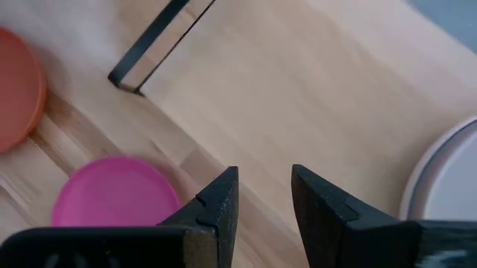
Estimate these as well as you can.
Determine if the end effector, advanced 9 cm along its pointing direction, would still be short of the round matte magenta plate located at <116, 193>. Yep.
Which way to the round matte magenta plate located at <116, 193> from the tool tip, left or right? Left.
